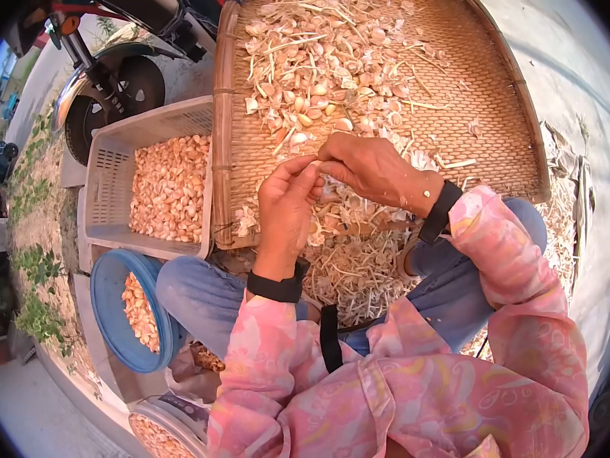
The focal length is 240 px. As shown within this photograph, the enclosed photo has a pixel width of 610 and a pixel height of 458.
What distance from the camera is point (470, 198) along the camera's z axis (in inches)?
8.45

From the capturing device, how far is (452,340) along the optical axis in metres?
0.279

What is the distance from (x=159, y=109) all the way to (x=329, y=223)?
19.67 inches

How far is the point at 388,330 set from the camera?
305 mm

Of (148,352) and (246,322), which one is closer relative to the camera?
(246,322)

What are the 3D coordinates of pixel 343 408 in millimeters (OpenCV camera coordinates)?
(40, 188, 190)

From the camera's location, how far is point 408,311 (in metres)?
0.331

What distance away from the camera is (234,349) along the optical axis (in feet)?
0.867

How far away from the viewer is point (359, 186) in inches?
9.78

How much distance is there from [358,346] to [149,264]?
0.454m

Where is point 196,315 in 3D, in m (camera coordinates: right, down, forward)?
(-0.188, 0.148, 0.356)

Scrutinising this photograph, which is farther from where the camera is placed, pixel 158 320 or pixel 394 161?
pixel 158 320

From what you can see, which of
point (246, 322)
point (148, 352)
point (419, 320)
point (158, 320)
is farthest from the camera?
point (148, 352)

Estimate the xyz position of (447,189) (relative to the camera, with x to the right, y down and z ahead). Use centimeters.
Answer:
(15.8, -4.5, 22.4)

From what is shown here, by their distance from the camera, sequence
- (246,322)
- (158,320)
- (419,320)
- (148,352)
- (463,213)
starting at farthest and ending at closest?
(148,352) > (158,320) > (419,320) > (246,322) > (463,213)

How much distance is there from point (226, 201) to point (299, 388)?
327 millimetres

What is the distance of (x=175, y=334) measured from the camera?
0.426 metres

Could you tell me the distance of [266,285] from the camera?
263 mm

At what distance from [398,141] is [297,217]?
0.234 m

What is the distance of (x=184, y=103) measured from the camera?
1.435ft

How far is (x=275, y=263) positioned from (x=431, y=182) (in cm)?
19.6

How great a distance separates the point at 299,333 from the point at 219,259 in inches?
18.07

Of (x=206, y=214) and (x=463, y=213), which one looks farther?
(x=206, y=214)
